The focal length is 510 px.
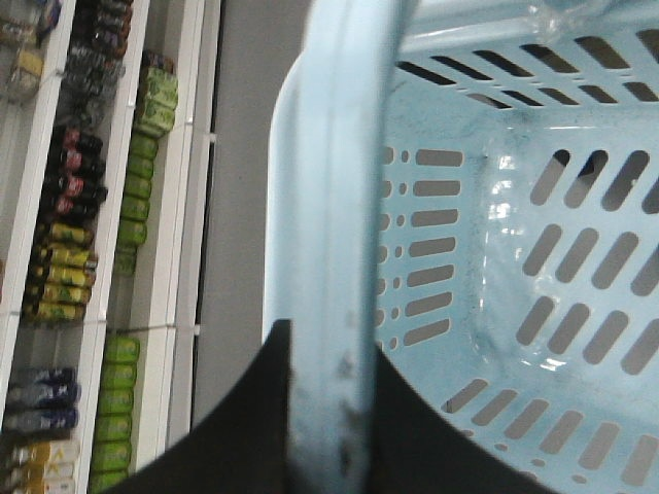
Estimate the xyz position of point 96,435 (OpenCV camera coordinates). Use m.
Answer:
(-0.867, 0.818, 1.999)

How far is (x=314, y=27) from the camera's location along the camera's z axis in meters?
0.091

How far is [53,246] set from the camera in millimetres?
1961

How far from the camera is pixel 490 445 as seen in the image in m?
0.307

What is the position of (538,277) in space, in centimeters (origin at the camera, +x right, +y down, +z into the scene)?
(12.4, 3.0, 29.3)

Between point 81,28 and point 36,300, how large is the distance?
1142 millimetres

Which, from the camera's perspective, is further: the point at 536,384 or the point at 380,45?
the point at 536,384

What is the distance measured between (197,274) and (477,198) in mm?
2032

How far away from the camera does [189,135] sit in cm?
230.2

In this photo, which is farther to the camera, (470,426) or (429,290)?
(470,426)

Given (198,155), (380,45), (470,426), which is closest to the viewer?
(380,45)

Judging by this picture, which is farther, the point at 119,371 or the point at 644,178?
the point at 119,371

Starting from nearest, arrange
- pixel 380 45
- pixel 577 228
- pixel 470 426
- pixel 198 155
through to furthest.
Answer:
1. pixel 380 45
2. pixel 577 228
3. pixel 470 426
4. pixel 198 155

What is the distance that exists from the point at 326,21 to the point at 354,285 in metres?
0.047

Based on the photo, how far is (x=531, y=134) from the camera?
28.7 cm

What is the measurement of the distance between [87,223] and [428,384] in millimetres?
2120

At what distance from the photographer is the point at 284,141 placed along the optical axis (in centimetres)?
25.3

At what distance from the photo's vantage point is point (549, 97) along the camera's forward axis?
0.251 metres

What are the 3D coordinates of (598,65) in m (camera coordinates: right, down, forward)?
(0.108, -0.062, 0.199)

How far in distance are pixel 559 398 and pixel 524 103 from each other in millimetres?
164

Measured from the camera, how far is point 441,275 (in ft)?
0.988

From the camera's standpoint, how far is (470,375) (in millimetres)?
299

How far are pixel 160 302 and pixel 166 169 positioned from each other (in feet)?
1.997
